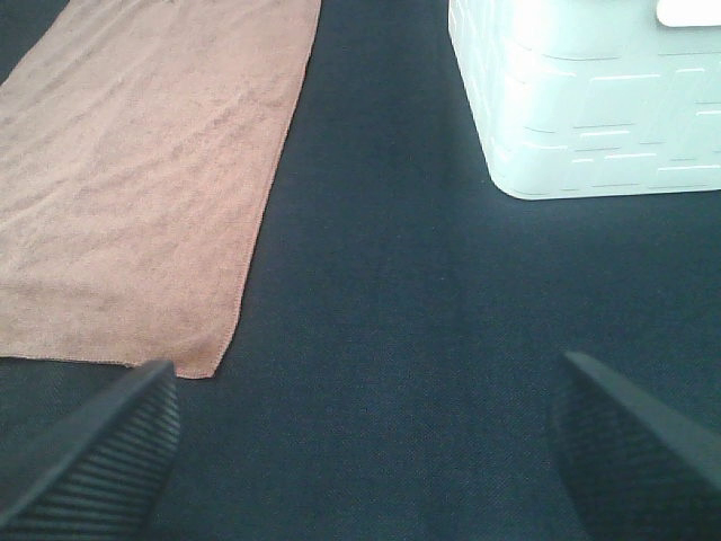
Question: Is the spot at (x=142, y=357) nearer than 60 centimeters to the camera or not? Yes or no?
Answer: Yes

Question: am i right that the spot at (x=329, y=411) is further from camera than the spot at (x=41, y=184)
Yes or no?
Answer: No

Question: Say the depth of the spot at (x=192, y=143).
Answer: 52.8 centimeters

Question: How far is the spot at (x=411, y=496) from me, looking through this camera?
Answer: 32.4 centimeters

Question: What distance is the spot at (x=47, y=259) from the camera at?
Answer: 44.1 centimeters

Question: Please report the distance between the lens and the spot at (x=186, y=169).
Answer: 50.5 centimeters

